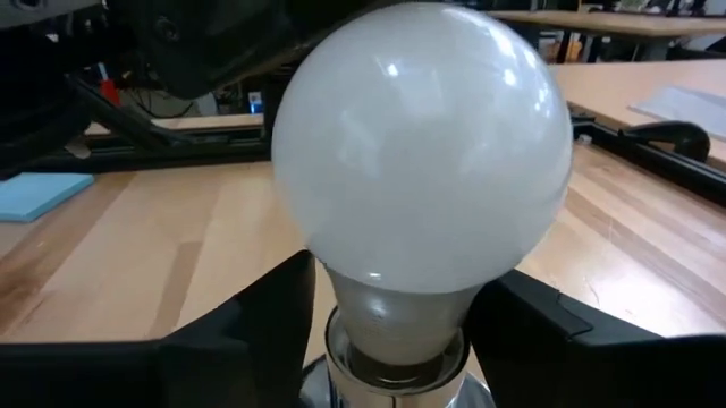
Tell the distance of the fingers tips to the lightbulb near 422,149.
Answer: Distance is 6.2 cm.
